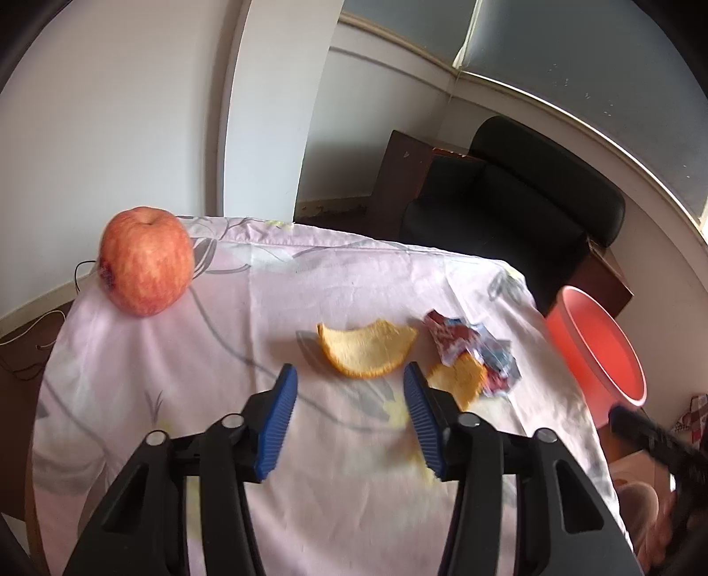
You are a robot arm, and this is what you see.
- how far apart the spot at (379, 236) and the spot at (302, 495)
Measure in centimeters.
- About 95.8 cm.
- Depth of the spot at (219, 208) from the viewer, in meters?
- I'd estimate 0.796 m.
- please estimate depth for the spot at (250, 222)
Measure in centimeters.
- Somewhere near 25.9 cm.
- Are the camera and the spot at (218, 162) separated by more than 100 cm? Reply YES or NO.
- NO.
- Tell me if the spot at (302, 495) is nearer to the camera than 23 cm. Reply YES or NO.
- YES.
